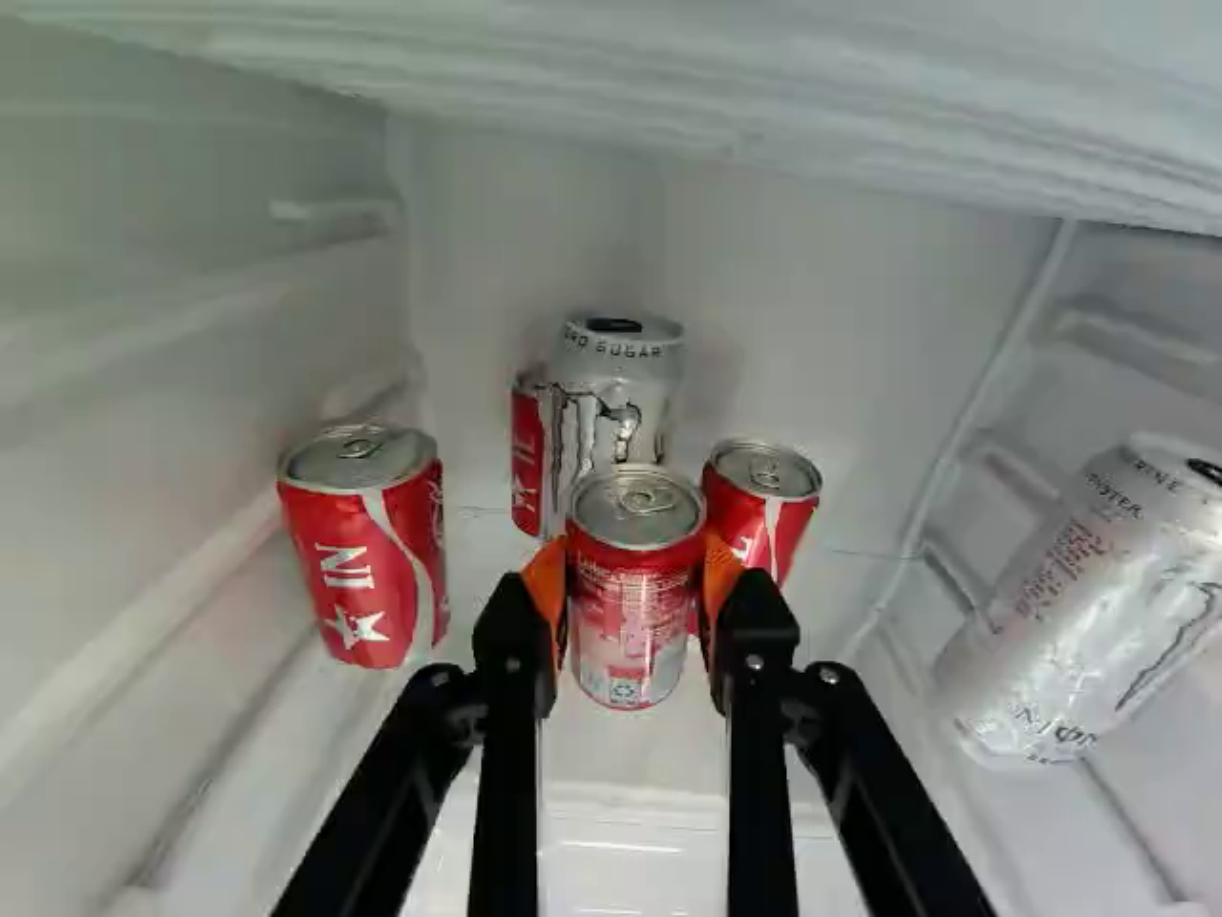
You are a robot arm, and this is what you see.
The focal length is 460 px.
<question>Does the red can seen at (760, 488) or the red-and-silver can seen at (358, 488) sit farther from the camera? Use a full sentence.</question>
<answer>Between the red can seen at (760, 488) and the red-and-silver can seen at (358, 488), the greater distance from the camera belongs to the red can.</answer>
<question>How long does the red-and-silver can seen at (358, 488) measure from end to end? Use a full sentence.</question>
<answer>The longest measurement of the red-and-silver can seen at (358, 488) is around 10.8 cm.</answer>
